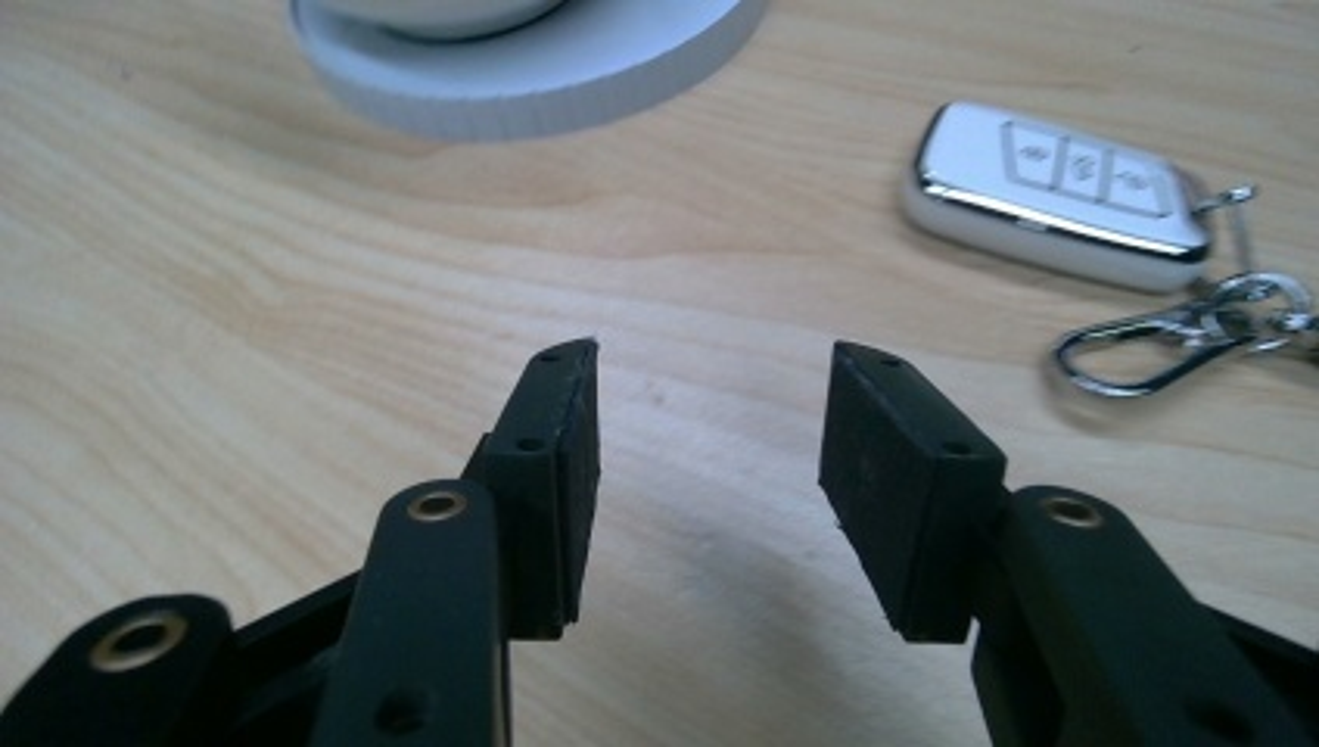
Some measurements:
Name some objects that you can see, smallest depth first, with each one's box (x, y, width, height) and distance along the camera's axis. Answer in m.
1. metal keychain clasp: [1055, 271, 264, 127], 0.150 m
2. silver car key fob: [905, 103, 305, 190], 0.158 m
3. white round base: [289, 0, 479, 140], 0.196 m

